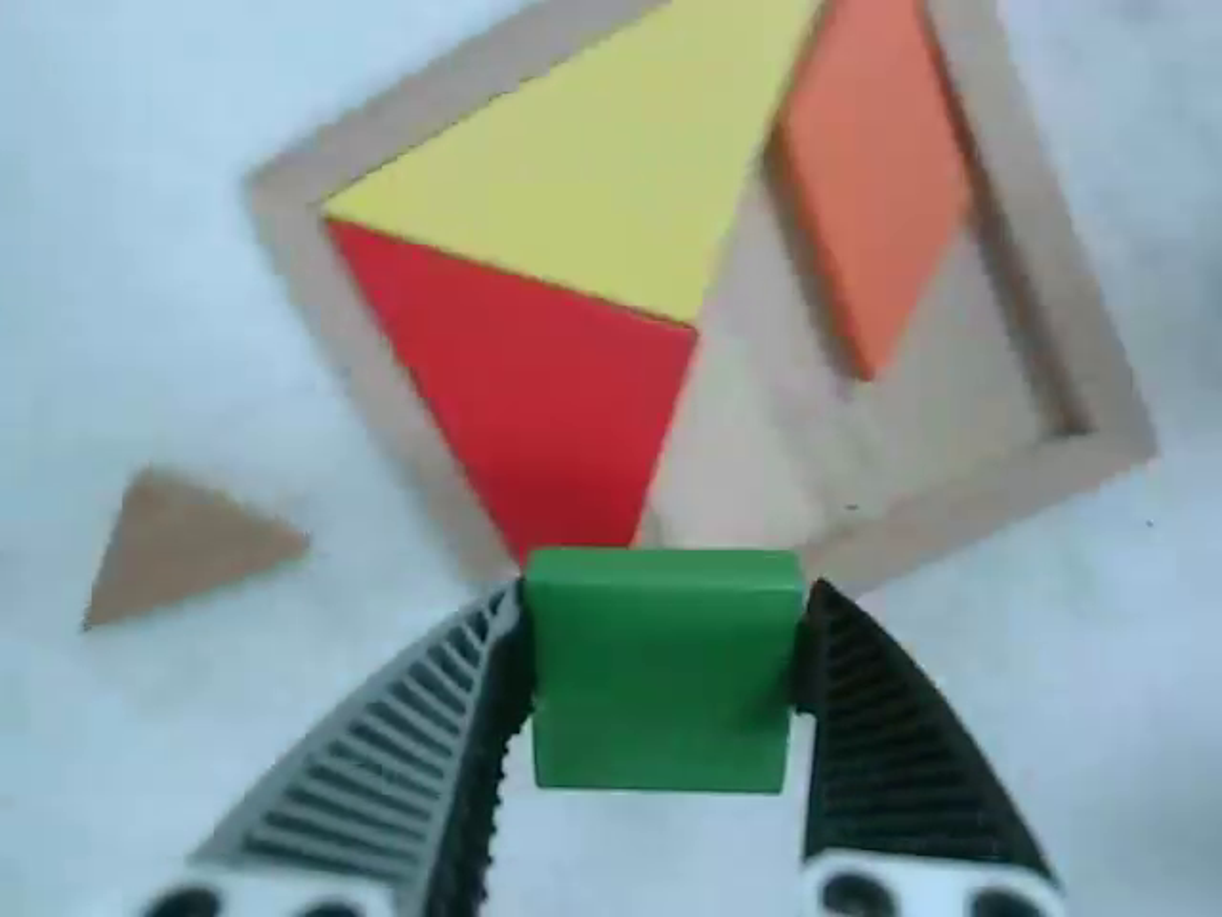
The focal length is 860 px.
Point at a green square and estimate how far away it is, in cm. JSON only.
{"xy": [661, 669], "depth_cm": 12.0}
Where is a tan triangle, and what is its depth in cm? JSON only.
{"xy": [184, 543], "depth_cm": 16.7}
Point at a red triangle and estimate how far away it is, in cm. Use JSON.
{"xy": [543, 392], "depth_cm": 15.5}
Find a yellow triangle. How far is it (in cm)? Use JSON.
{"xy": [590, 163], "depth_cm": 14.5}
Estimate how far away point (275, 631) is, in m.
0.180
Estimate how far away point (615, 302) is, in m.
0.151
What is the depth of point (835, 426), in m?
0.162
